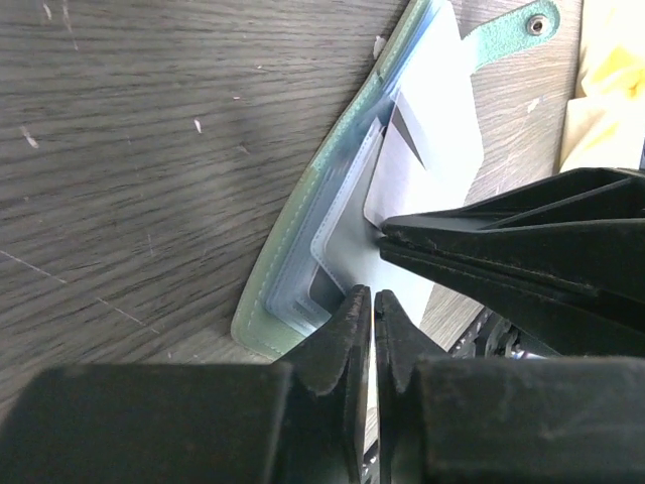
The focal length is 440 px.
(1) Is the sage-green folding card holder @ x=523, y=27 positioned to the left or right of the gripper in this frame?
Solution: Right
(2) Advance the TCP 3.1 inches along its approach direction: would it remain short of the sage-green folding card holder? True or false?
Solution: True
